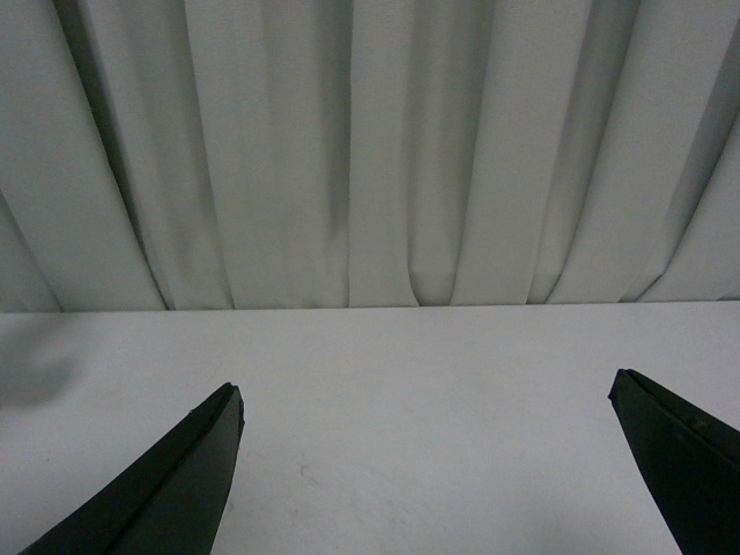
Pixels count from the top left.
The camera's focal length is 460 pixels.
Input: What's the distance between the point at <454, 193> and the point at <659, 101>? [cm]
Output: Best guess: 20.8 centimetres.
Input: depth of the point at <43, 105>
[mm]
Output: Depth: 425 millimetres.
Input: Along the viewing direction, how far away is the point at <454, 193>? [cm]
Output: Close to 50.4 centimetres.
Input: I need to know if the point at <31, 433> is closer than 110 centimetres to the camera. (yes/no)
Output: Yes
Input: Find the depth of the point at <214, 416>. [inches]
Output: The point at <214, 416> sits about 3.4 inches away.
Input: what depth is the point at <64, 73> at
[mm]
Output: It's 417 millimetres away.
